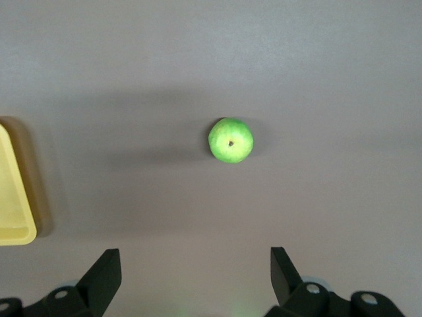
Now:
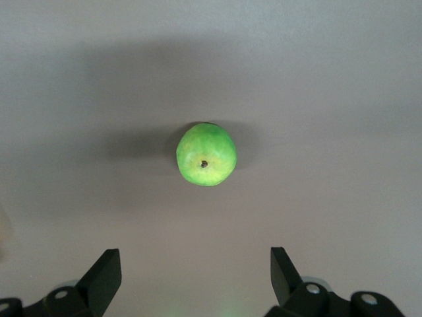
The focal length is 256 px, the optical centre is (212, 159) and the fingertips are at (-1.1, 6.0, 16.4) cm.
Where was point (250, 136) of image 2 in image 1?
[263, 130]
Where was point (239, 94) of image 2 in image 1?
[255, 97]
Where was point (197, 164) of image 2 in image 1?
[226, 143]
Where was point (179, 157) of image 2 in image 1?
[212, 139]
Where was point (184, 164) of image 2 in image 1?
[216, 143]
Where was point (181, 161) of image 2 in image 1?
[214, 141]
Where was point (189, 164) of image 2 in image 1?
[220, 143]
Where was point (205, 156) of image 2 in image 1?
[232, 137]
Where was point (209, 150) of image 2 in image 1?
[235, 133]
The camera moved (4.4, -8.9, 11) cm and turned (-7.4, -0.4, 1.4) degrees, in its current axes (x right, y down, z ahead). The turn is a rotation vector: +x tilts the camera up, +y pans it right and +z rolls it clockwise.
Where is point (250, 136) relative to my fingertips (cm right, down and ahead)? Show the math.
Same point in image 1: (263, 130)
Lens distortion: small
Corrected for the turn = (263, 130) rotated by (7.4, 0.4, -1.4) degrees = (265, 94)
Disparity in y = 94 - 136 = -42 px
Pixels from centre = 94 - 159 = -65 px
Depth = (focal length × move down - pixels from centre × move ahead) / disparity = (256 × (-8.9) - (-65) × 11) / (-42) = (-2278.4 - (-715)) / (-42) = -1563.4 / (-42) = 37.2 cm
Right of the camera = (x - centre x) × depth / focal length = (250 - 212) × 37.2 / 256 = 5.5 cm
Down from the camera = (y - centre y) × depth / focal length = (136 - 159) × 37.2 / 256 = -3.3 cm
From the fingertips = (right, down, depth) - fingertips = (5.5, -3.3, 37.2) - (-1.1, 6.0, 16.4) = (6.6, -9.3, 20.8) cm
Between the fingers? no
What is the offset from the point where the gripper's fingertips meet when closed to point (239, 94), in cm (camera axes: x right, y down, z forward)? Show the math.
Same point in image 1: (255, 97)
Lens distortion: small
Corrected for the turn = (255, 97) rotated by (7.4, 0.4, -1.4) degrees = (257, 59)
Disparity in y = 59 - 94 = -35 px
Pixels from centre = 59 - 159 = -100 px
Depth = (focal length × move down - pixels from centre × move ahead) / disparity = (256 × (-8.9) - (-100) × 11) / (-35) = (-2278.4 - (-1100)) / (-35) = -1178.4 / (-35) = 33.7 cm
Right of the camera = (x - centre x) × depth / focal length = (239 - 212) × 33.7 / 256 = 3.6 cm
Down from the camera = (y - centre y) × depth / focal length = (94 - 159) × 33.7 / 256 = -8.6 cm
From the fingertips = (right, down, depth) - fingertips = (3.6, -8.6, 33.7) - (-1.1, 6.0, 16.4) = (4.7, -14.6, 17.3) cm
Between the fingers? no
